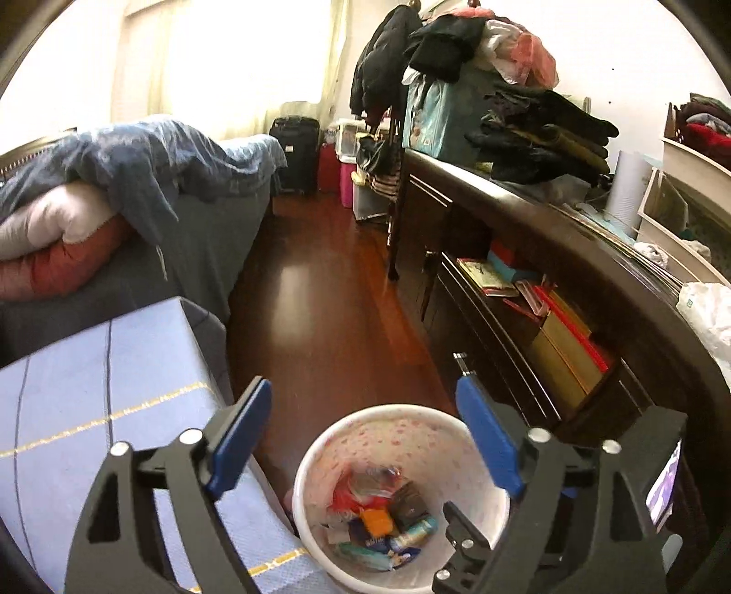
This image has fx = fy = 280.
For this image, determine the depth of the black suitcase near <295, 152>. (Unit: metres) 2.160
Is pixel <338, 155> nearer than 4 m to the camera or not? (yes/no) yes
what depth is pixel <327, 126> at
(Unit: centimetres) 230.9
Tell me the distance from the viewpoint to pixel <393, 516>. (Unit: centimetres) 35.8
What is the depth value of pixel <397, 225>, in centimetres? 122.6
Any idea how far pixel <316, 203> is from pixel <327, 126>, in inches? 33.8
